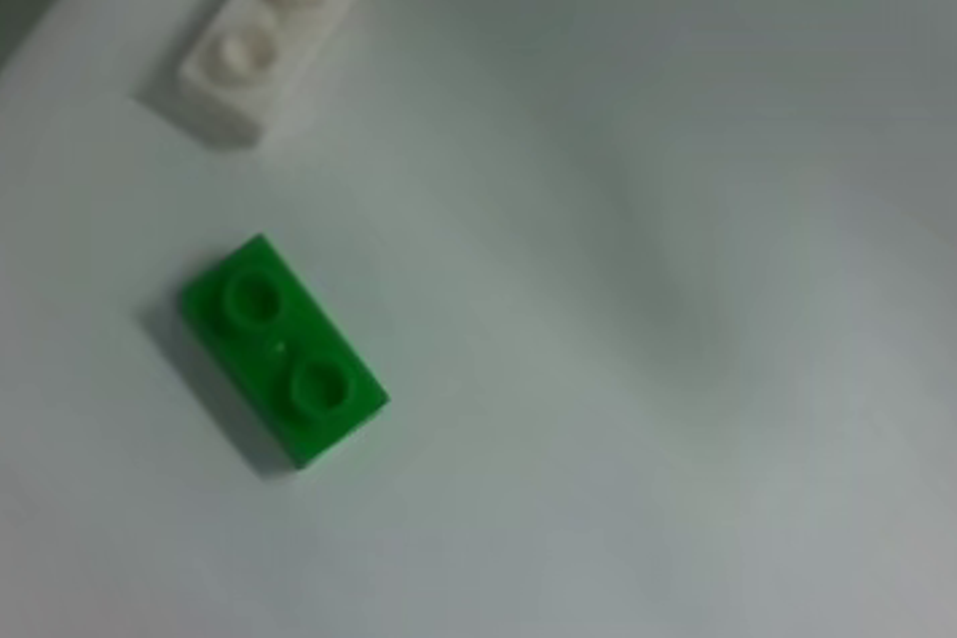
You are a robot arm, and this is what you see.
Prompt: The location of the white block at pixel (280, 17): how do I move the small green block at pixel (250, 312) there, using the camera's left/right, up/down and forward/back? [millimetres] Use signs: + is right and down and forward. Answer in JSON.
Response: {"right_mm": 4, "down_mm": -44, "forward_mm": 10}

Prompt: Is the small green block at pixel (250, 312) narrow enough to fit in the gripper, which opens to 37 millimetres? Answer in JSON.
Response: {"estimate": true}

